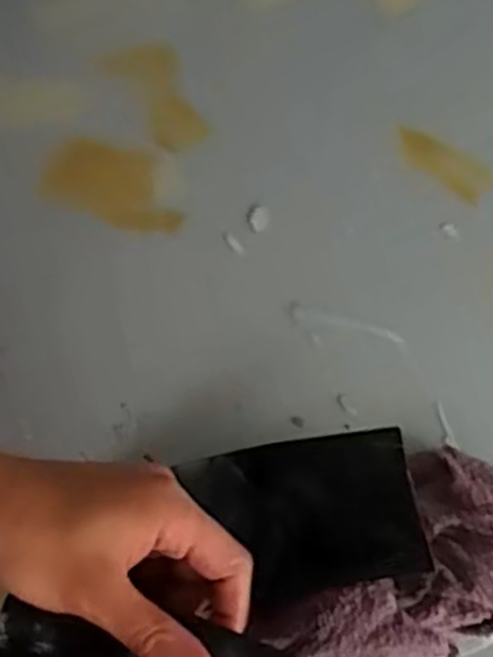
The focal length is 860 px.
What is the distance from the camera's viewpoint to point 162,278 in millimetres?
514

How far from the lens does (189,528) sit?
337 millimetres

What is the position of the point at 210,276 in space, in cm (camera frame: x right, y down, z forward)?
(-2.2, -3.1, 51.8)

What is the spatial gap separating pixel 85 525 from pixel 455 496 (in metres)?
0.211

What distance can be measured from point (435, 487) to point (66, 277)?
9.44 inches

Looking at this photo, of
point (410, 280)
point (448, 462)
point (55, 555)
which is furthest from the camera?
point (410, 280)

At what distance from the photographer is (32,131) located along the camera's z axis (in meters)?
0.555

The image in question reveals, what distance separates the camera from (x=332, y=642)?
375mm

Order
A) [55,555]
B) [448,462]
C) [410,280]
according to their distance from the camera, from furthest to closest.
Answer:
[410,280] > [448,462] > [55,555]

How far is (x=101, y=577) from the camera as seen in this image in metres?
0.322

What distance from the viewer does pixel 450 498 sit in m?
0.451

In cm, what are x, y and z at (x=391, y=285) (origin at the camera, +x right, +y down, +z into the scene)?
(8.4, -2.4, 52.4)

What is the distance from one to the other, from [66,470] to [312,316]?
213 mm

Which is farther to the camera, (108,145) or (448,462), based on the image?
(108,145)

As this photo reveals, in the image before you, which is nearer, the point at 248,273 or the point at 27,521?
the point at 27,521

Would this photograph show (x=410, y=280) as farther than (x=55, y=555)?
Yes

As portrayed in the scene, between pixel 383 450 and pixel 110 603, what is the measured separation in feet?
0.541

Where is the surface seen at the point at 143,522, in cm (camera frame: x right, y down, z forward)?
(-4.0, 7.6, 33.1)

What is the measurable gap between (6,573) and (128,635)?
54 mm

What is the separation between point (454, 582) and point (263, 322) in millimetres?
185

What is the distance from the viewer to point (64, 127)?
56.3cm

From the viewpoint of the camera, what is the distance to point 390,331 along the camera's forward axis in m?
0.519

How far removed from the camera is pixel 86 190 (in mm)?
534
